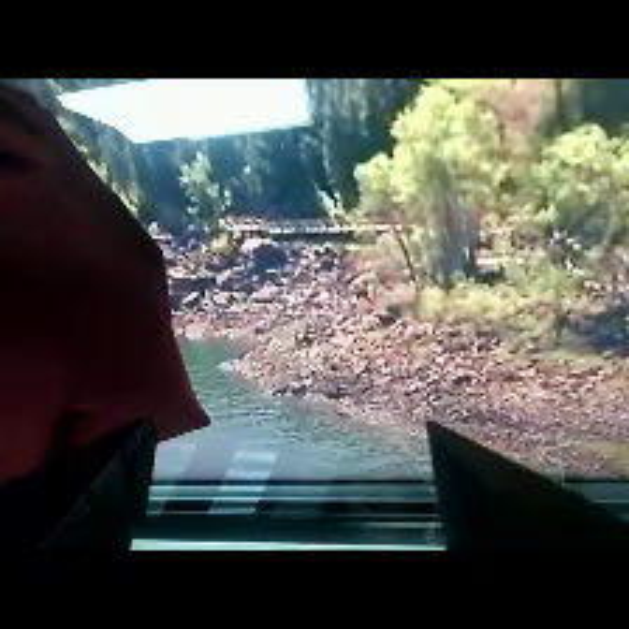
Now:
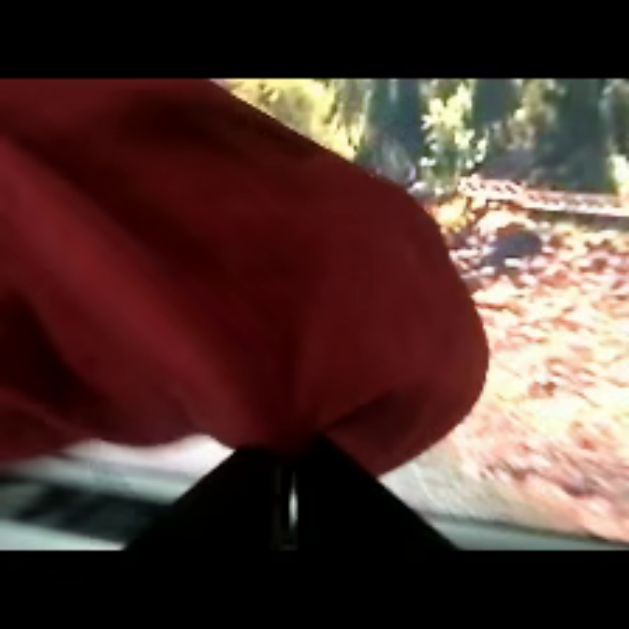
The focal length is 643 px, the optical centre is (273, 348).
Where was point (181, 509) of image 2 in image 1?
on the gripper
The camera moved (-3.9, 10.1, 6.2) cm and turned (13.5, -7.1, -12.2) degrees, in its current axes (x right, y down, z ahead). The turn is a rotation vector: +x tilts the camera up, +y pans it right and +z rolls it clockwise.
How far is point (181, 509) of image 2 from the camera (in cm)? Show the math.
Same point in image 1: it moves with the camera, so can't triangulate
Depth by eye ~ 11.2 cm
